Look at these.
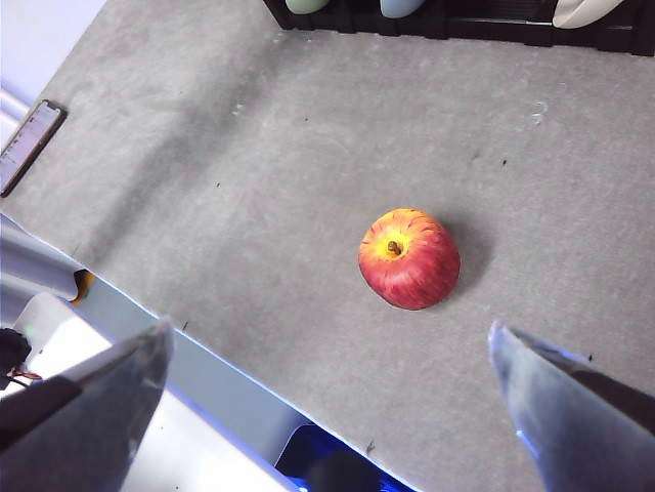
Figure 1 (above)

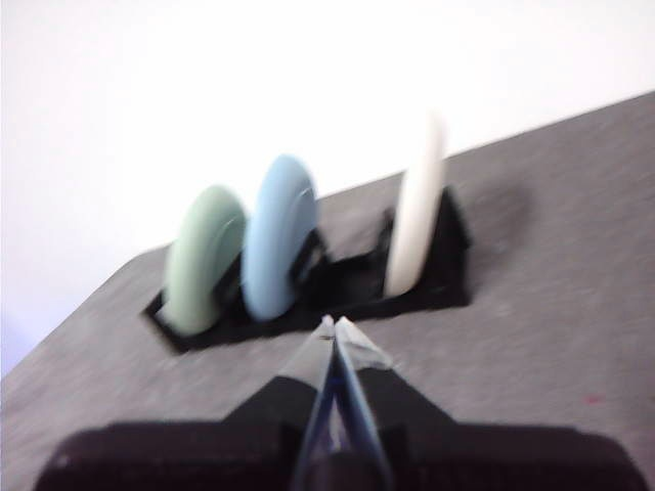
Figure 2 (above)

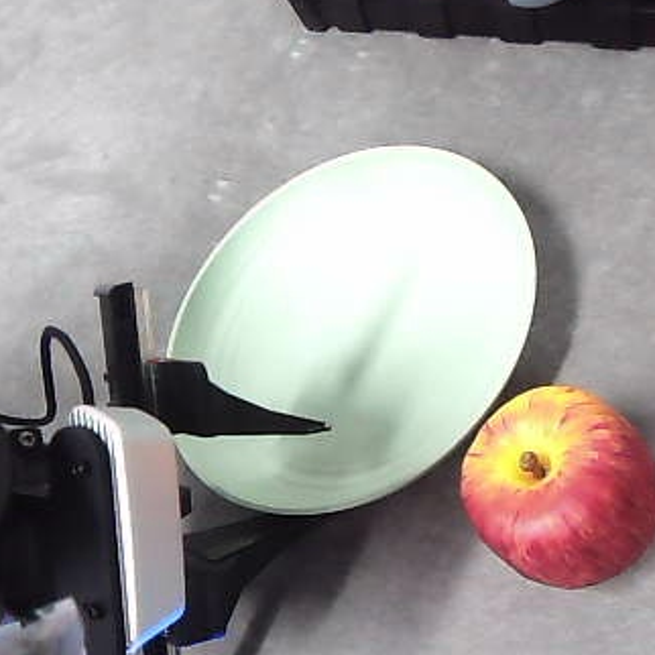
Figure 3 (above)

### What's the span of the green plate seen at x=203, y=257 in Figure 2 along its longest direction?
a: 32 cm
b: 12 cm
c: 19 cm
c

